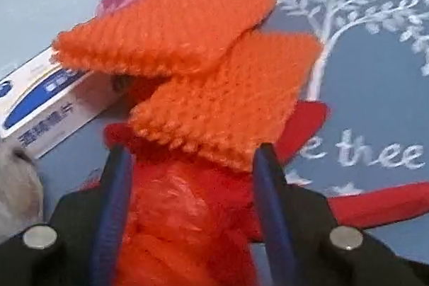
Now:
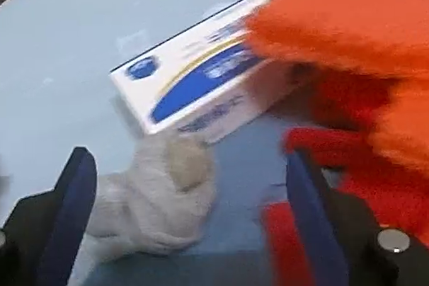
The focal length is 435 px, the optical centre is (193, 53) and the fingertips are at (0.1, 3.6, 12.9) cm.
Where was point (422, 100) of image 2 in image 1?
[179, 91]
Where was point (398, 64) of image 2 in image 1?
[162, 65]
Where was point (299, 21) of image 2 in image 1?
[87, 39]
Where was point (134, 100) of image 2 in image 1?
out of view
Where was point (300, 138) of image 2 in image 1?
[112, 132]
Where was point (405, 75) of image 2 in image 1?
[168, 72]
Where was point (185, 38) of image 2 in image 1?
[34, 62]
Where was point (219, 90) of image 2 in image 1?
[50, 101]
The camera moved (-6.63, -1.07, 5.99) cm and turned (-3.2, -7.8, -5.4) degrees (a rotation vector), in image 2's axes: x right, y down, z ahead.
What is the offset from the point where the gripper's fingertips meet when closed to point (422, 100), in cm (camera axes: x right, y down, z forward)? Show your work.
Same point in image 1: (179, 91)
Lens distortion: too large to triangulate
Estimated depth ≈ 14.6 cm
Right of the camera ≈ 8.5 cm
Down from the camera ≈ 1.8 cm
Offset = (right, down, depth) - fingertips = (8.5, 1.8, 14.6) - (0.1, 3.6, 12.9) = (8.4, -1.8, 1.7) cm
If I closed now, would that point be between the fingertips? no
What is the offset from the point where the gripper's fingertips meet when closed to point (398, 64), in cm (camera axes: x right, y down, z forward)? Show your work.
Same point in image 1: (162, 65)
Lens distortion: too large to triangulate
Estimated depth ≈ 15.5 cm
Right of the camera ≈ 7.9 cm
Down from the camera ≈ 0.5 cm
Offset = (right, down, depth) - fingertips = (7.9, 0.5, 15.5) - (0.1, 3.6, 12.9) = (7.8, -3.1, 2.6) cm
If I closed now, would that point be between the fingertips? no
